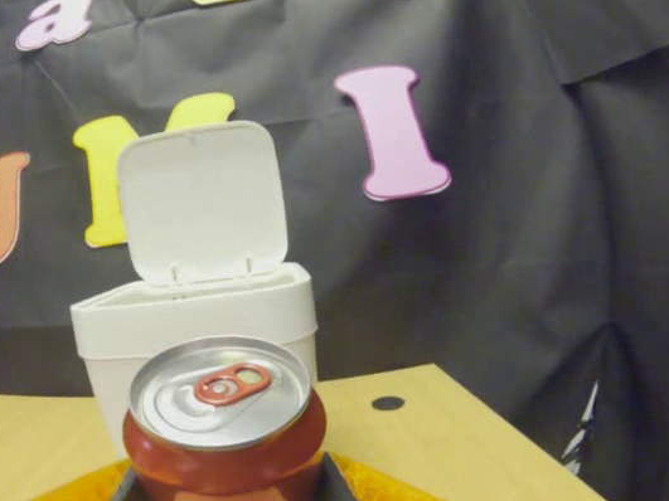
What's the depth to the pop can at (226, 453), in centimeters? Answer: 8.9 centimeters
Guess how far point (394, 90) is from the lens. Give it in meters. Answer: 0.698 meters
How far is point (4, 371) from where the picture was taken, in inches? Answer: 25.5 inches
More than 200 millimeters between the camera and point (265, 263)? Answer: yes
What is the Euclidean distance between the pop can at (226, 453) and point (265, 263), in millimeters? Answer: 362 millimeters
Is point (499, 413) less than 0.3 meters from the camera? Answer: no
